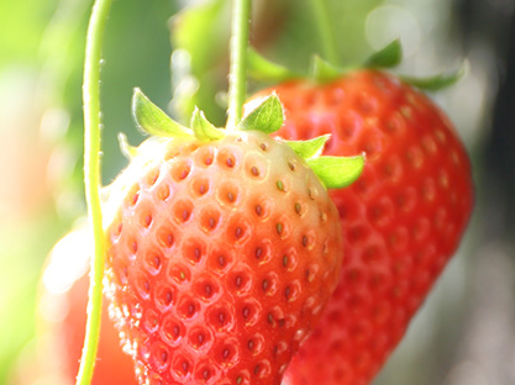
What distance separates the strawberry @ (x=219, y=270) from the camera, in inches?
roughly 7.9 in
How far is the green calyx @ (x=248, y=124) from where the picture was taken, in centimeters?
roughly 20.4 cm
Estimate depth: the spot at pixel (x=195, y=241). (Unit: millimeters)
roughly 202 mm
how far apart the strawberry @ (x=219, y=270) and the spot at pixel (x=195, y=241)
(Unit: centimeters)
roughly 0.5 cm
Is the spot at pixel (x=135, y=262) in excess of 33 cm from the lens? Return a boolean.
false
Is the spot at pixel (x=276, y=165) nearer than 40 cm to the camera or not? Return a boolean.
true
